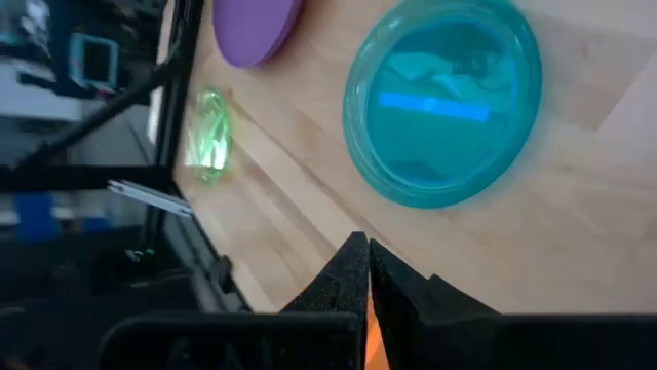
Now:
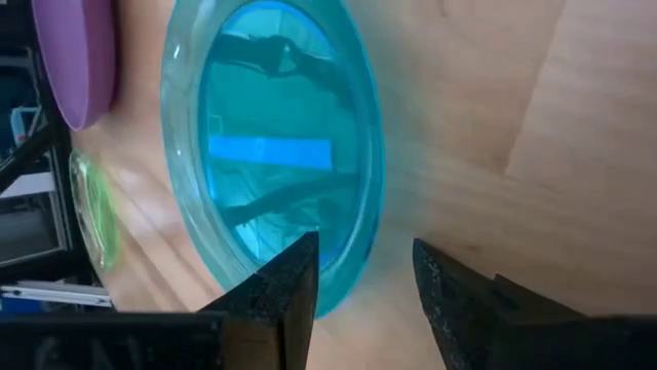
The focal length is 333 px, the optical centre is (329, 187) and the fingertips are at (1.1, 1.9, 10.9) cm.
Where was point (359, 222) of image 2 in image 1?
[495, 155]
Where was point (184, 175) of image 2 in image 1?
[356, 109]
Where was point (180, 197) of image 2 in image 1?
[349, 125]
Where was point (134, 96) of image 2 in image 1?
[305, 54]
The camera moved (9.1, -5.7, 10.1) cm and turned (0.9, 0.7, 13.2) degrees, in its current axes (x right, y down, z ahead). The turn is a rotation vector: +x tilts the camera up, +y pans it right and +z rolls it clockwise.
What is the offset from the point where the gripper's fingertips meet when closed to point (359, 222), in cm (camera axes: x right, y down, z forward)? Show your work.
Match in image 1: (495, 155)
Lens distortion: small
Corrected for the turn = (495, 155) rotated by (-0.9, -0.7, -13.2) degrees = (479, 124)
Parallax in x = 479 - 359 = 120 px
Pixels from centre = 479 - 329 = 150 px
Depth = (focal length * move right - pixels from centre * move ahead) / parallax = (333 * 9.1 - 150 * 10.1) / 120 = (3030.3 - 1515) / 120 = 1515.3 / 120 = 12.6 cm
Right of the camera = (x - centre x) * depth / focal length = (359 - 329) * 12.6 / 333 = 1.1 cm
Down from the camera = (y - centre y) * depth / focal length = (222 - 187) * 12.6 / 333 = 1.3 cm
Offset = (right, down, depth) - fingertips = (1.1, 1.3, 12.6) - (1.1, 1.9, 10.9) = (0.0, -0.6, 1.7) cm
Is that point where the fingertips would close? no
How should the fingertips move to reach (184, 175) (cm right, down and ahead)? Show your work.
Match in image 1: (356, 109)
Lens distortion: small
Corrected for the turn = (356, 109) rotated by (-0.9, -0.7, -13.2) degrees = (334, 111)
Parallax in x = 334 - 184 = 150 px
Pixels from centre = 334 - 329 = 5 px
Depth = (focal length * move right - pixels from centre * move ahead) / parallax = (333 * 9.1 - 5 * 10.1) / 150 = (3030.3 - 50.5) / 150 = 2979.8 / 150 = 19.9 cm
Right of the camera: about -8.8 cm
Down from the camera: about -0.8 cm
Offset = (right, down, depth) - fingertips = (-8.8, -0.8, 19.9) - (1.1, 1.9, 10.9) = (-9.9, -2.7, 9.0) cm
Is that point where the fingertips would close? no
